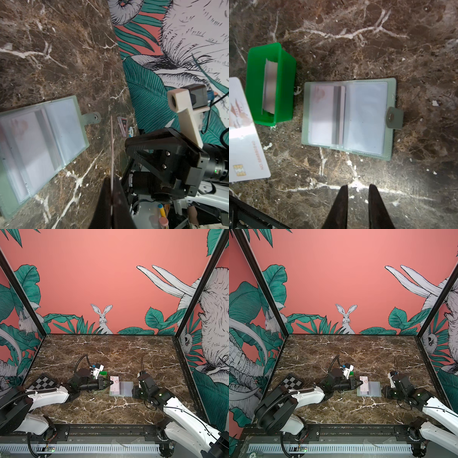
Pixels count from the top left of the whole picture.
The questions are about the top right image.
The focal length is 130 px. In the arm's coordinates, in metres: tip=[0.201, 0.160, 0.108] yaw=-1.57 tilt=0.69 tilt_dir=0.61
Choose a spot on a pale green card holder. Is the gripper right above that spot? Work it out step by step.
Pale green card holder: pixel (387, 142)
Where the gripper would land: (384, 162)
Gap right in the image: about 0.007 m
Gap up in the image: about 0.026 m
Image right, in the arm's axes = (cos(yaw), sin(yaw)) = (cos(-1.57), sin(-1.57)) = (0.001, -1.000)
Image up, in the arm's axes = (-sin(yaw), cos(yaw)) = (1.000, 0.001)
Move = gap right * image right + gap up * image up = 0.007 * (0.001, -1.000) + 0.026 * (1.000, 0.001) = (0.026, -0.007) m
Goal = tip + move = (0.201, 0.160) + (0.026, -0.007) = (0.227, 0.153) m
Distance to move = sqrt(0.026^2 + (-0.007)^2) = 0.027 m
Lined up (within 0.02 m)? 0.027 >= 0.02, so no
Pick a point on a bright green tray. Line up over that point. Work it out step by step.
Bright green tray: pixel (286, 79)
Where the gripper would land: (384, 162)
Gap right in the image: about -0.167 m
Gap up in the image: about 0.128 m
Image right, in the arm's axes = (cos(yaw), sin(yaw)) = (cos(-1.57), sin(-1.57)) = (0.001, -1.000)
Image up, in the arm's axes = (-sin(yaw), cos(yaw)) = (1.000, 0.001)
Move = gap right * image right + gap up * image up = -0.167 * (0.001, -1.000) + 0.128 * (1.000, 0.001) = (0.128, 0.167) m
Goal = tip + move = (0.201, 0.160) + (0.128, 0.167) = (0.329, 0.327) m
Distance to move = sqrt(0.128^2 + 0.167^2) = 0.210 m
Already lined up (within 0.02 m)? 0.210 >= 0.02, so no
